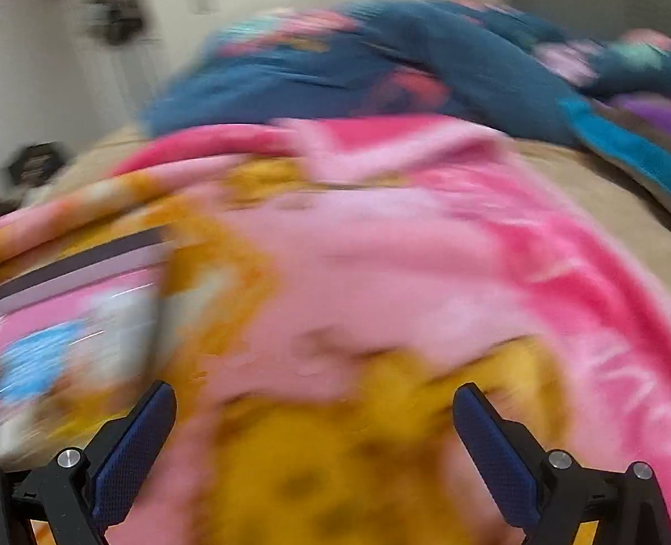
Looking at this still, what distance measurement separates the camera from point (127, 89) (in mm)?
2461

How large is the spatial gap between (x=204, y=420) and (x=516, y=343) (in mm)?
189

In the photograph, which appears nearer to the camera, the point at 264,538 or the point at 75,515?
the point at 75,515

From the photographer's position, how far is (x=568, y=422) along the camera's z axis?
138mm

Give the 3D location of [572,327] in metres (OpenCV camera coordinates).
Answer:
(0.156, 0.034, 0.185)

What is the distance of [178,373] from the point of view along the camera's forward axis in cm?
20.7

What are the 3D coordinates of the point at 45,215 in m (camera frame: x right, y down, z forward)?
(-0.413, -0.090, 0.360)

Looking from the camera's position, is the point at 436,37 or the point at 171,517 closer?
the point at 171,517

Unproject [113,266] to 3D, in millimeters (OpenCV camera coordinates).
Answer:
(-229, -9, 303)

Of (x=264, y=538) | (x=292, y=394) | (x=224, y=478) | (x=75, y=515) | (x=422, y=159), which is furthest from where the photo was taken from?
(x=422, y=159)

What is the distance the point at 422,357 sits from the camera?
189 mm

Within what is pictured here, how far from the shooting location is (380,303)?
22.4cm

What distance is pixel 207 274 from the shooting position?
0.282 meters

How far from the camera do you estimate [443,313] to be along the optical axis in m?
0.212

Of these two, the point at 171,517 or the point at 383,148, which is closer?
the point at 171,517

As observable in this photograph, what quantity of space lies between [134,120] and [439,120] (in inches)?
131.20

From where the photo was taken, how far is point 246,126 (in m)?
0.430

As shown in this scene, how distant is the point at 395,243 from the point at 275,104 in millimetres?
311

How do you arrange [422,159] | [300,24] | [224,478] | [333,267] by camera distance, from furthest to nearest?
[300,24]
[422,159]
[333,267]
[224,478]

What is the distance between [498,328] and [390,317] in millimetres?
70

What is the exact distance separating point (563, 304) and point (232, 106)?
1.549 feet

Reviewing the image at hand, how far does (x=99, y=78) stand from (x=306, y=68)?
10.709 ft

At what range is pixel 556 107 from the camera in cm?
39.2
